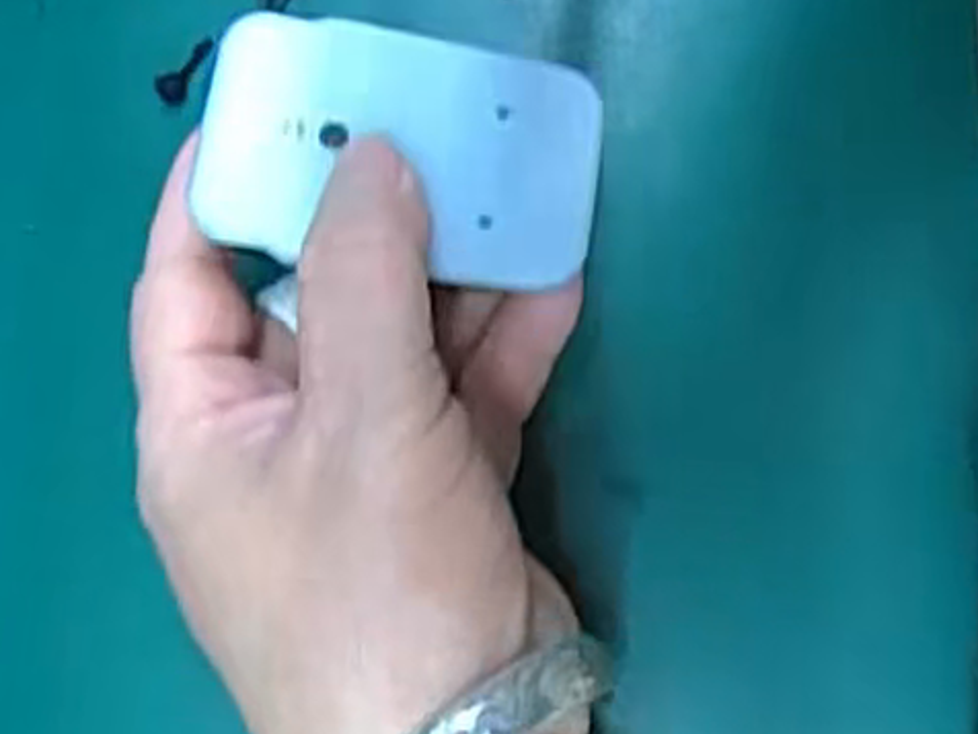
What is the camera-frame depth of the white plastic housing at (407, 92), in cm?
27.0
